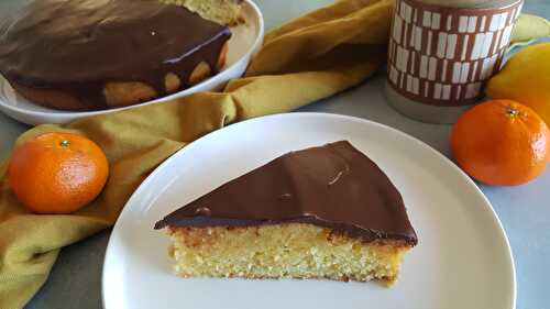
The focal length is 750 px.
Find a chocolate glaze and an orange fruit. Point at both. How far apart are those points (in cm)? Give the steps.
Chocolate glaze: at (307, 196), depth ≈ 35.8 cm
Orange fruit: at (57, 173), depth ≈ 37.5 cm
Difference in the image plane ≈ 12.4 cm
Depth difference = 37.5 - 35.8 = 1.7 cm
Distance = sqrt(difference in the image plane^2 + depth difference^2) = sqrt(12.4^2 + 1.7^2) = 12.5 cm
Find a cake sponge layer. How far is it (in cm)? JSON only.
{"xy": [283, 254], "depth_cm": 36.7}
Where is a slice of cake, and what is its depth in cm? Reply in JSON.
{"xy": [296, 222], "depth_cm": 35.4}
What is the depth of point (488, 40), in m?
0.41
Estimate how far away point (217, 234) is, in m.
0.36
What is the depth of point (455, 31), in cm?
40.4
